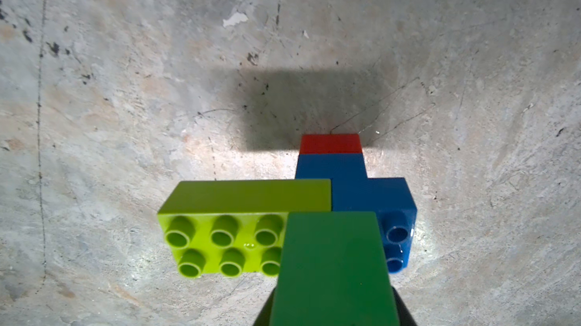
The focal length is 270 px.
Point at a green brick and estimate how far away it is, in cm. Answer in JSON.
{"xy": [223, 220], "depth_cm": 9.5}
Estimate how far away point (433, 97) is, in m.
0.143
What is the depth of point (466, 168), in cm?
16.5
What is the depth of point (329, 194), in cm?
10.0
